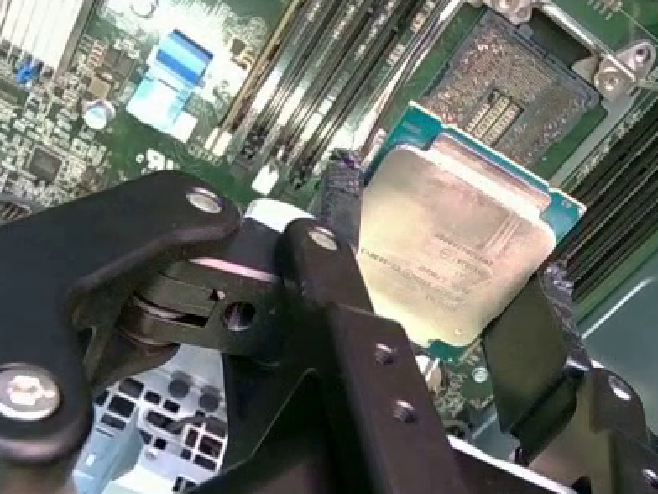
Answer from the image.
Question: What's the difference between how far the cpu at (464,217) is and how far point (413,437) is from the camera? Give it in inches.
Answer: 2.6 inches

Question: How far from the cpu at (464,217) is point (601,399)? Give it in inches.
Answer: 1.9 inches

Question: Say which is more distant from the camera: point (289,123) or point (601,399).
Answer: point (289,123)

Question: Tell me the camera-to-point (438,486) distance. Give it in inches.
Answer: 2.7 inches

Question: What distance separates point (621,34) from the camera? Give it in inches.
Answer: 8.7 inches

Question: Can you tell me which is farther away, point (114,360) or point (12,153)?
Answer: point (12,153)

